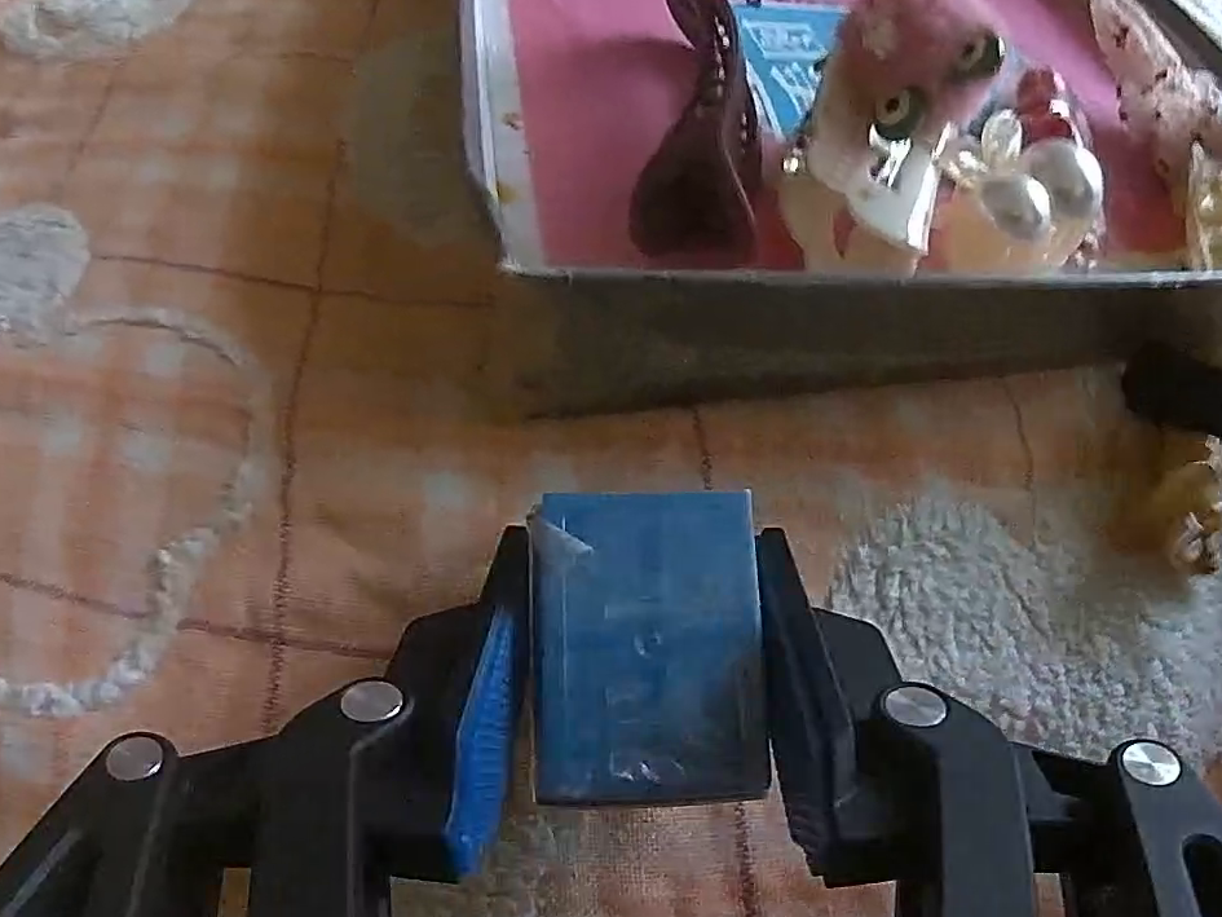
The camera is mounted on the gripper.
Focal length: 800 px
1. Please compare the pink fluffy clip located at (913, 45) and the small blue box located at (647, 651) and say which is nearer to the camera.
Should be the small blue box.
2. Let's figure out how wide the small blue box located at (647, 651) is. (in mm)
Approximately 28 mm.
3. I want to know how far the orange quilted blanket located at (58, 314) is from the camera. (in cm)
It's roughly 14.0 cm from the lens.
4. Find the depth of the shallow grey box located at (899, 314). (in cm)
It's 13.9 cm away.
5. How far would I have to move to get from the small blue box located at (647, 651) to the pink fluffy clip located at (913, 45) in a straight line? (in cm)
About 13.6 cm, straight-line.
